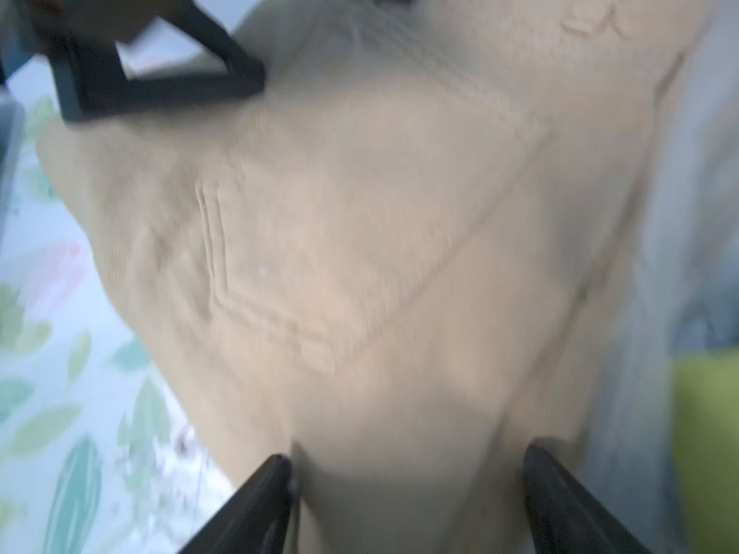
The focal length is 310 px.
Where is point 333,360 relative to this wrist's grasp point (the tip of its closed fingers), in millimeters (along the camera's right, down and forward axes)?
(-22, -26, 15)

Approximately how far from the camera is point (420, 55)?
0.14 metres

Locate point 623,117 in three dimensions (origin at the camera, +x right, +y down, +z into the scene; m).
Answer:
(0.097, -0.057, 0.112)

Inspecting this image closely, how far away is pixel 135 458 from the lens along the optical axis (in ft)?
0.47

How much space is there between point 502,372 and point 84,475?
18.1 centimetres

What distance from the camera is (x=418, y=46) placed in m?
0.14

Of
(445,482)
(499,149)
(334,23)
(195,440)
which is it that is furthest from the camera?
(334,23)

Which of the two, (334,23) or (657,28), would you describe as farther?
(334,23)

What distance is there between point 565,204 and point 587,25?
0.08 m

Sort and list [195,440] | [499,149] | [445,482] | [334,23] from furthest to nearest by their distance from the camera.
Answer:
[334,23] > [195,440] > [499,149] > [445,482]

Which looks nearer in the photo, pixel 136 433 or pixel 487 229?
pixel 487 229

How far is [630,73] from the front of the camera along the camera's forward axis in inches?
4.55

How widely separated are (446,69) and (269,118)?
0.265 ft

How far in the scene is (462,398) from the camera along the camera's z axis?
0.10 meters

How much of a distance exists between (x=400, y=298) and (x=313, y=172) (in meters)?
0.06

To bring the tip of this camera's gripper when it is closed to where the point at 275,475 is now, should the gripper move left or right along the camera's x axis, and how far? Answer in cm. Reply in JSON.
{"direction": "left", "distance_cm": 3.5}

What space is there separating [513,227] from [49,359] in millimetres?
226

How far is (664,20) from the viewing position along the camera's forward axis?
11.8 centimetres

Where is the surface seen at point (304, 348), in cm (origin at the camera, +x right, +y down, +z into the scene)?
(-2.2, 2.4, 11.1)

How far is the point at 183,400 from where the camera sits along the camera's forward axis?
133 mm

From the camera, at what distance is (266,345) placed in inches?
4.55

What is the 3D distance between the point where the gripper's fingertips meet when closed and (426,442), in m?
0.01

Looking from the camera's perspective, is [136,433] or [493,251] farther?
[136,433]

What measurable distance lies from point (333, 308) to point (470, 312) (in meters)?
0.05

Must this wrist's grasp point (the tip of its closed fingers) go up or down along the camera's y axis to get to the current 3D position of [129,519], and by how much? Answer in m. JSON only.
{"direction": "down", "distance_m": 0.039}

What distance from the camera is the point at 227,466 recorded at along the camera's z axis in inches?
4.75

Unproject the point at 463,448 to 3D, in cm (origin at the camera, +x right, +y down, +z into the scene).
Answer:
(3.0, 5.0, 9.3)
